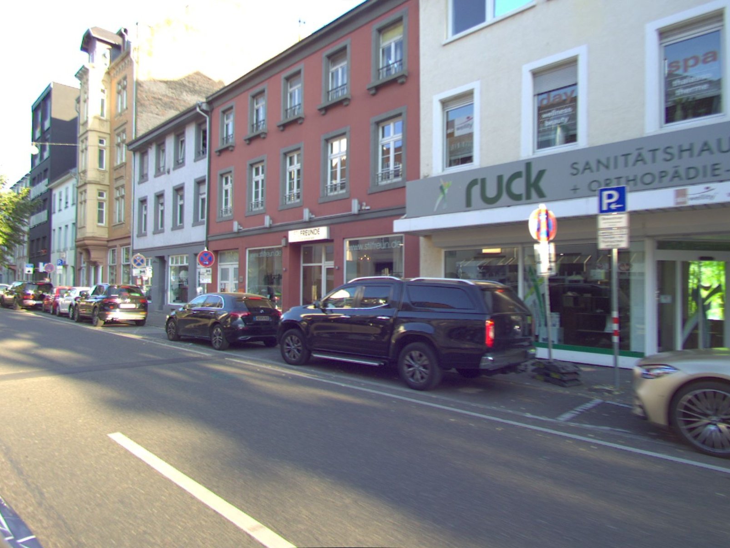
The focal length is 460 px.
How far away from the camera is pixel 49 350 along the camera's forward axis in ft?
33.7

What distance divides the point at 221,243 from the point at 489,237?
512 inches

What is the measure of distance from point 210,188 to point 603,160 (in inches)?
663

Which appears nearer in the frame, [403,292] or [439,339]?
[439,339]

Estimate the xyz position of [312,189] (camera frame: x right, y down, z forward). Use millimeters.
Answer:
(-1807, -2807, 15546)

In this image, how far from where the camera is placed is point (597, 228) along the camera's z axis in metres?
8.92

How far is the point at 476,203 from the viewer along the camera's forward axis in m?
9.86

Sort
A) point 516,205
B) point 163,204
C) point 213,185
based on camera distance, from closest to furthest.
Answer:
1. point 516,205
2. point 213,185
3. point 163,204

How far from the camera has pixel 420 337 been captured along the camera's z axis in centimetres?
749

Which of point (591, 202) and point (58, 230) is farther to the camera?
point (58, 230)

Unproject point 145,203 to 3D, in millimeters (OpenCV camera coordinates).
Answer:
(-12746, -3977, 26072)

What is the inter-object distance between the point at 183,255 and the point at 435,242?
49.3ft

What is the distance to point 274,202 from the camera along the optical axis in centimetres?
1711

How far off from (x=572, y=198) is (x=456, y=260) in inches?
161

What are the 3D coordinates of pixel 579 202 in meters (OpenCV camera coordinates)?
(3.89, -1.25, 8.38)

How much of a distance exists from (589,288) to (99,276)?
2937 centimetres

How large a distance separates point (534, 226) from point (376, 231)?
4914 millimetres

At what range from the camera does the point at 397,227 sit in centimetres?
1126

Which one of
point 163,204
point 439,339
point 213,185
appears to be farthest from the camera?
point 163,204

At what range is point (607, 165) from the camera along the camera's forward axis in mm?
8095

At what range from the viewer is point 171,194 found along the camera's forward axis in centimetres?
2339

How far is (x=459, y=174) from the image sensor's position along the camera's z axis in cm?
1015

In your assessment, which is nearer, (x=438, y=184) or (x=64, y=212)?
(x=438, y=184)
